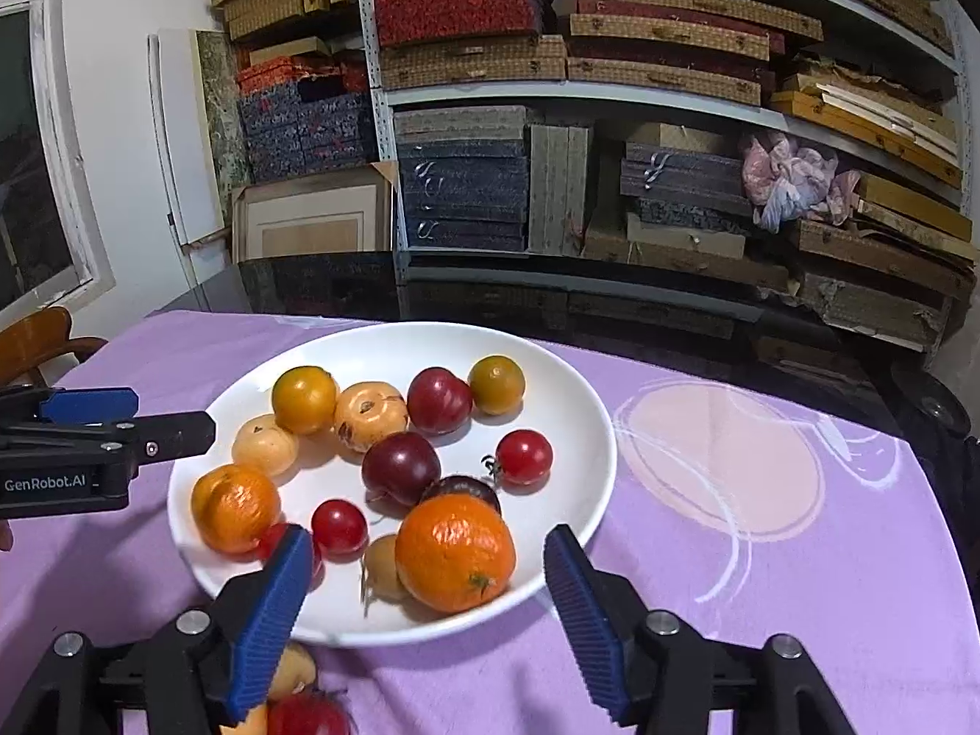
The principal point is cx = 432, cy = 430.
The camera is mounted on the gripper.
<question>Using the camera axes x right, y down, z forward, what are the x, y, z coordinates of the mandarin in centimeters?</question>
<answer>(1.0, 4.9, 16.4)</answer>
